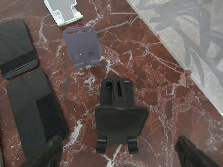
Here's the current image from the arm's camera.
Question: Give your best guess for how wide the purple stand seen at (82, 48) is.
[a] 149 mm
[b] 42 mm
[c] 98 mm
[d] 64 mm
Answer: [d]

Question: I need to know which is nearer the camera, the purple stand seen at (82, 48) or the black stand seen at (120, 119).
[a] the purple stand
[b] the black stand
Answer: [b]

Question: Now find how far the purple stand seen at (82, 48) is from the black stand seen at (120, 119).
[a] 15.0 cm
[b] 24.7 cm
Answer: [a]

